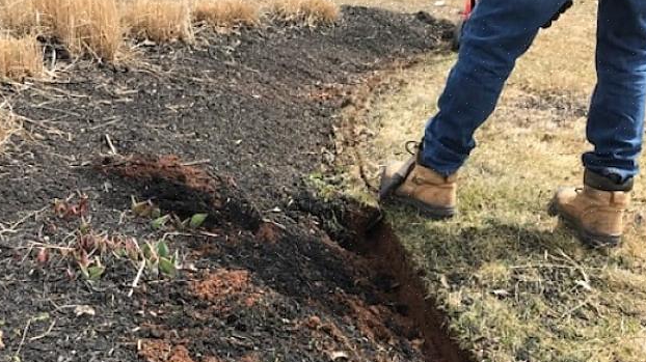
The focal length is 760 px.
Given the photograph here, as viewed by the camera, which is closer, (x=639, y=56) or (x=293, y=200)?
(x=639, y=56)

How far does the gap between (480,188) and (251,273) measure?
49.9 inches

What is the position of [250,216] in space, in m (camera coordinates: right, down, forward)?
(-0.27, 0.13, 2.81)

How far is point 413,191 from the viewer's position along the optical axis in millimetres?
2937

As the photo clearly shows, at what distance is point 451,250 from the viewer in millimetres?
2782

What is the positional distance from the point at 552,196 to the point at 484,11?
3.54 ft

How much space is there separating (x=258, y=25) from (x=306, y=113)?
1452mm

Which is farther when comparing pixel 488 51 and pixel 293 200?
pixel 293 200

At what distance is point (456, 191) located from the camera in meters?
3.21

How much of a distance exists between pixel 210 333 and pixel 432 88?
3.11 metres

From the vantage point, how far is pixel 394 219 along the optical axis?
2977 millimetres

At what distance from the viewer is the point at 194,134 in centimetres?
335

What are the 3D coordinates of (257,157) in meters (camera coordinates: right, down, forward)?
(-0.29, -0.11, 3.37)

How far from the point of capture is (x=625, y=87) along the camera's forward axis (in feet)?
8.54

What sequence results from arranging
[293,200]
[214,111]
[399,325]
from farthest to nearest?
1. [214,111]
2. [293,200]
3. [399,325]

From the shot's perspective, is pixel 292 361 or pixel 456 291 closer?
pixel 292 361

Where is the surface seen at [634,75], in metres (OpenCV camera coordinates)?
(1.05, -0.36, 2.60)

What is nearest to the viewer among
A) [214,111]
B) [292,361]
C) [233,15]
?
[292,361]

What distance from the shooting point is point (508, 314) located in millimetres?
2431

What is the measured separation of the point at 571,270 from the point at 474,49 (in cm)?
85

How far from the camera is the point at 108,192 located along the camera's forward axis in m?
2.60

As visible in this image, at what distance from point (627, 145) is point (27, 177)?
2084 mm

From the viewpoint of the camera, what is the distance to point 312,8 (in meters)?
5.93
